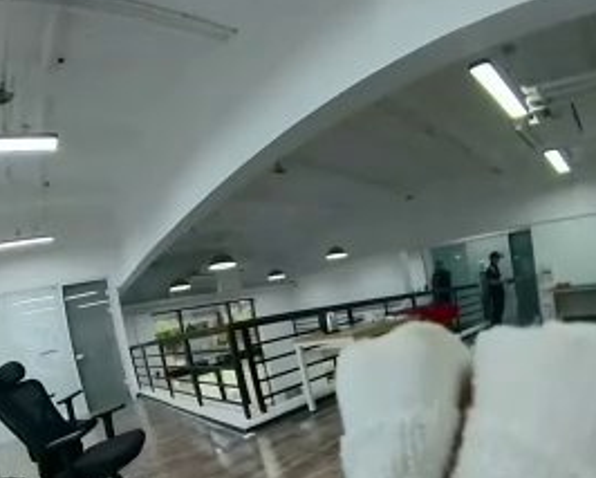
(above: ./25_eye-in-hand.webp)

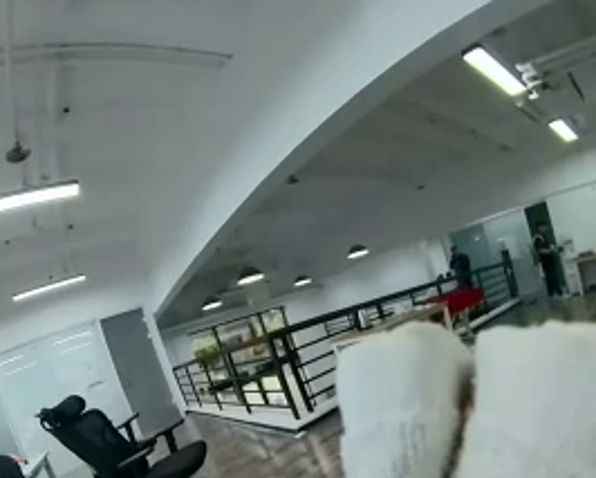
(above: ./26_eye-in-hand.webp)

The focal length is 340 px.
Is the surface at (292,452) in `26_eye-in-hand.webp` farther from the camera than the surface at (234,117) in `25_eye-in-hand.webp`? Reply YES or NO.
NO
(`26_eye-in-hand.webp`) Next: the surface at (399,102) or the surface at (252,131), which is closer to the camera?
surface at (252,131)
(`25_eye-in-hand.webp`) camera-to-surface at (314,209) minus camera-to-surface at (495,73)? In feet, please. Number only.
11.1
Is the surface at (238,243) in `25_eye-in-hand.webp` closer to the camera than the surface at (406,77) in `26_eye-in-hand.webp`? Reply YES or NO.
NO
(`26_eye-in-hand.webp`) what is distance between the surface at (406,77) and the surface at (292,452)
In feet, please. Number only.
9.3
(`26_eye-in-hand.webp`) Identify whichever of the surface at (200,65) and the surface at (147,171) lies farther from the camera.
surface at (147,171)
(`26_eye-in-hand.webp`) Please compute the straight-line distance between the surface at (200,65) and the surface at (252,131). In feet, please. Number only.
3.2
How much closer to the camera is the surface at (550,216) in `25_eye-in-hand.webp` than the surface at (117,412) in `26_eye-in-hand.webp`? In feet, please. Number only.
4.1
